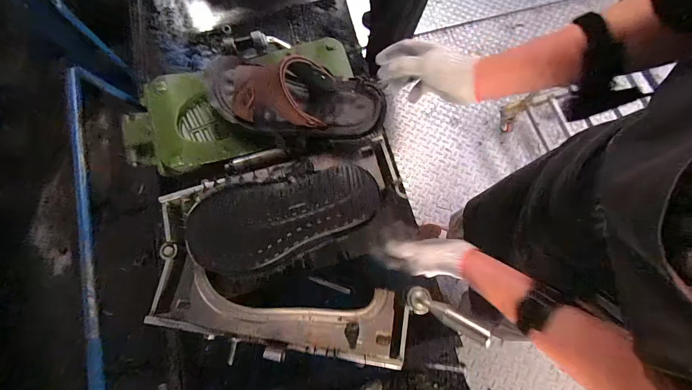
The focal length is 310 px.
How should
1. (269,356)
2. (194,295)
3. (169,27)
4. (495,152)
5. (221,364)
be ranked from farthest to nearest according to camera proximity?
(495,152) → (169,27) → (221,364) → (194,295) → (269,356)

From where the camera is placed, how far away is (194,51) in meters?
0.726

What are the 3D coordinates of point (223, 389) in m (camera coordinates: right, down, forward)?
(-0.211, 0.336, 0.535)

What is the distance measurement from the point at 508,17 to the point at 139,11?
5.125ft

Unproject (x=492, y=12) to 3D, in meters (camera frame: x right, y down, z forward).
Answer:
(0.717, -0.896, 1.521)

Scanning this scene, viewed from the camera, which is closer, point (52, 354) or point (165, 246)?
point (165, 246)

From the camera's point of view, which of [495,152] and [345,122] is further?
[495,152]

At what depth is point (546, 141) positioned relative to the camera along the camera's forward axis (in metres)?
1.333

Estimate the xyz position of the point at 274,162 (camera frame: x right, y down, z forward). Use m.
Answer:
(-0.112, -0.050, 0.485)

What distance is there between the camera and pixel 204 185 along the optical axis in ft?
1.576

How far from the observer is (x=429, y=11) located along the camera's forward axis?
4.912 ft

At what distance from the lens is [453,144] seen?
1.333 m

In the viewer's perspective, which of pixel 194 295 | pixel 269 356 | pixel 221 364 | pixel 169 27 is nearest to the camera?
pixel 269 356

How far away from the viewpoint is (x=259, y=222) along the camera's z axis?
440mm

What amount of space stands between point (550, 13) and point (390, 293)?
174.3cm

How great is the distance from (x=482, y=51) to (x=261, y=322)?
1543mm

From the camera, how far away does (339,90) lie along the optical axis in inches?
18.97

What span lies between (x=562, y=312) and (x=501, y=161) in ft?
3.513

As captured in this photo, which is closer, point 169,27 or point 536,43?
point 536,43

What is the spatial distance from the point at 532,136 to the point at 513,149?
0.334ft

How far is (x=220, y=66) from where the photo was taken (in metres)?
0.707

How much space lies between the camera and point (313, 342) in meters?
0.433

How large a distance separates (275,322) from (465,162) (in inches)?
43.86
